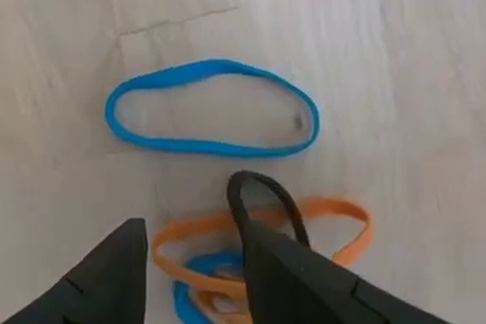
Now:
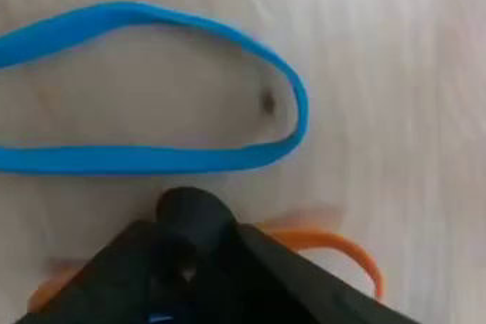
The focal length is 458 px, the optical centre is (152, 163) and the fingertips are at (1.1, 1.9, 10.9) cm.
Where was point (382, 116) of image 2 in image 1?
[364, 133]
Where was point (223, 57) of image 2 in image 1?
[274, 93]
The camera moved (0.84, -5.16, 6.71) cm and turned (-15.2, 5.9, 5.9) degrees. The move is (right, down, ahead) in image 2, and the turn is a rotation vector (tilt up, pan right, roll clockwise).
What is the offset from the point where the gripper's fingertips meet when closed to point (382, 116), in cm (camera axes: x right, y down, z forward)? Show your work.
Same point in image 1: (364, 133)
Lens distortion: small
Without the rotation = (364, 133) rotated by (15.2, -5.9, -5.9) degrees = (309, -10)
Parallax in y = -10 - 116 = -126 px
Pixels from centre = -10 - 163 = -173 px
Depth = (focal length * move down - pixels from centre * move ahead) / parallax = (458 * (-5.16) - (-173) * 6.71) / (-126) = (-2363.28 - (-1160.83)) / (-126) = -1202.45 / (-126) = 9.5 cm
Right of the camera = (x - centre x) * depth / focal length = (382 - 152) * 9.5 / 458 = 4.8 cm
Down from the camera = (y - centre y) * depth / focal length = (116 - 163) * 9.5 / 458 = -1.0 cm
Offset = (right, down, depth) - fingertips = (4.8, -1.0, 9.5) - (1.1, 1.9, 10.9) = (3.7, -2.9, -1.4) cm
Is that point where the fingertips would close? no
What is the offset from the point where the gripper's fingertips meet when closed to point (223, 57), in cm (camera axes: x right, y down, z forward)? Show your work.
Same point in image 1: (274, 93)
Lens distortion: small
Without the rotation = (274, 93) rotated by (15.2, -5.9, -5.9) degrees = (218, -48)
Parallax in y = -48 - 57 = -105 px
Pixels from centre = -48 - 163 = -211 px
Depth = (focal length * move down - pixels from centre * move ahead) / parallax = (458 * (-5.16) - (-211) * 6.71) / (-105) = (-2363.28 - (-1415.81)) / (-105) = -947.47 / (-105) = 9.0 cm
Right of the camera = (x - centre x) * depth / focal length = (223 - 152) * 9.0 / 458 = 1.4 cm
Down from the camera = (y - centre y) * depth / focal length = (57 - 163) * 9.0 / 458 = -2.1 cm
Offset = (right, down, depth) - fingertips = (1.4, -2.1, 9.0) - (1.1, 1.9, 10.9) = (0.3, -4.0, -1.9) cm
Is that point where the fingertips would close? no
